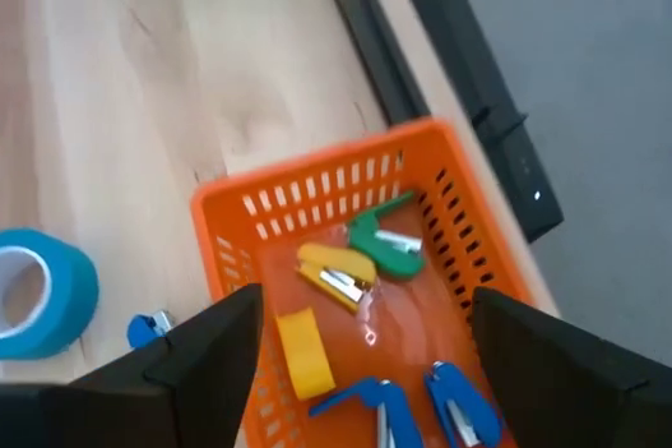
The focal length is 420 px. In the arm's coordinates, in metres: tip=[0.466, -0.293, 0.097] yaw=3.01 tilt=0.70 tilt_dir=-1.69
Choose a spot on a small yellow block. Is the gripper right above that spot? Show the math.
Small yellow block: at (307, 364)
Spot straight below the gripper: (352, 336)
Offset right in the image ≈ -0.020 m
Offset up in the image ≈ -0.014 m
Image right, in the arm's axes = (cos(yaw), sin(yaw)) = (cos(3.01), sin(3.01)) = (-0.991, 0.131)
Image up, in the arm's axes = (-sin(yaw), cos(yaw)) = (-0.131, -0.991)
Move = offset right · image right + offset up · image up = -0.020 · (-0.991, 0.131) + (-0.014) · (-0.131, -0.991) = (0.022, 0.011) m
Target = tip + move = (0.466, -0.293) + (0.022, 0.011) = (0.488, -0.282) m
Distance to move = √(0.022² + 0.011²) = 0.025 m
Lined up (within 0.02 m)? 0.025 ≥ 0.02, so no
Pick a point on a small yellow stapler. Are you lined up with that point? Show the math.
Small yellow stapler: at (338, 268)
Spot straight below the gripper: (352, 336)
Offset right in the image ≈ -0.007 m
Offset up in the image ≈ 0.029 m
Image right, in the arm's axes = (cos(yaw), sin(yaw)) = (cos(3.01), sin(3.01)) = (-0.991, 0.131)
Image up, in the arm's axes = (-sin(yaw), cos(yaw)) = (-0.131, -0.991)
Move = offset right · image right + offset up · image up = -0.007 · (-0.991, 0.131) + 0.029 · (-0.131, -0.991) = (0.003, -0.030) m
Target = tip + move = (0.466, -0.293) + (0.003, -0.030) = (0.469, -0.323) m
Distance to move = √(0.003² + (-0.030)²) = 0.030 m
Lined up (within 0.02 m)? 0.030 ≥ 0.02, so no
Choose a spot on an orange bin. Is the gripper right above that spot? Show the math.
Orange bin: at (282, 206)
Spot straight below the gripper: (352, 336)
Offset right in the image ≈ -0.033 m
Offset up in the image ≈ 0.056 m
Image right, in the arm's axes = (cos(yaw), sin(yaw)) = (cos(3.01), sin(3.01)) = (-0.991, 0.131)
Image up, in the arm's axes = (-sin(yaw), cos(yaw)) = (-0.131, -0.991)
Move = offset right · image right + offset up · image up = -0.033 · (-0.991, 0.131) + 0.056 · (-0.131, -0.991) = (0.025, -0.060) m
Target = tip + move = (0.466, -0.293) + (0.025, -0.060) = (0.491, -0.353) m
Distance to move = √(0.025² + (-0.060)²) = 0.065 m
Lined up (within 0.02 m)? 0.065 ≥ 0.02, so no
